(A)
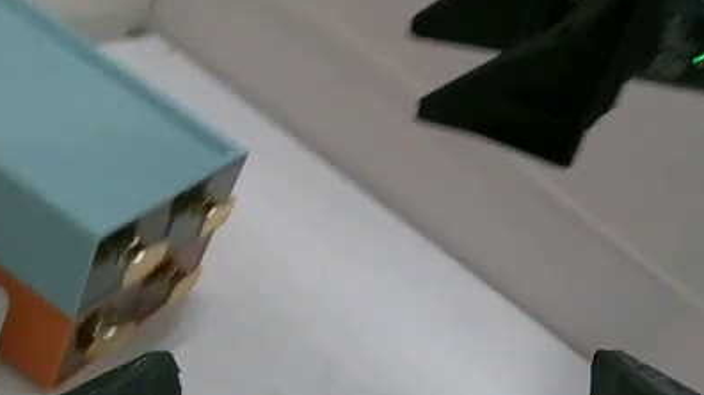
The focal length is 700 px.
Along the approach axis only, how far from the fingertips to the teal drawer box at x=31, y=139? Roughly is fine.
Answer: 25 centimetres
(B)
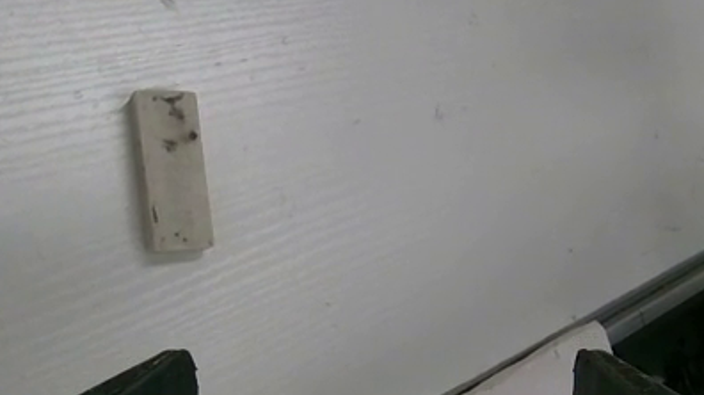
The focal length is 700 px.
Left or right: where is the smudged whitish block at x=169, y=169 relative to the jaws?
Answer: left
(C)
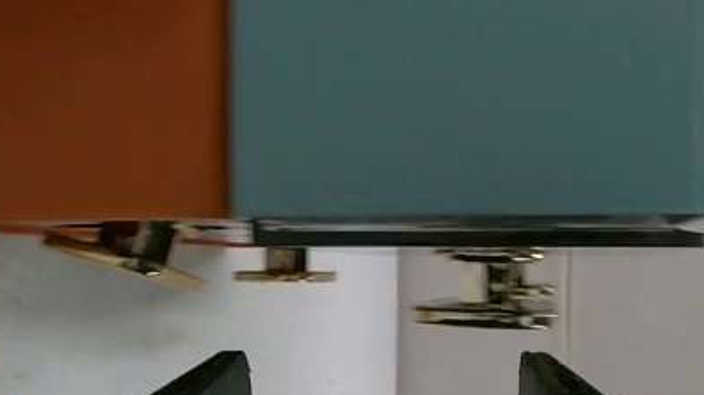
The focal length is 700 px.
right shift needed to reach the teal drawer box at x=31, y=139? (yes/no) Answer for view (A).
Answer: no
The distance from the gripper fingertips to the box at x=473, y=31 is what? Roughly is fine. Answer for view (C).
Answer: 8 centimetres
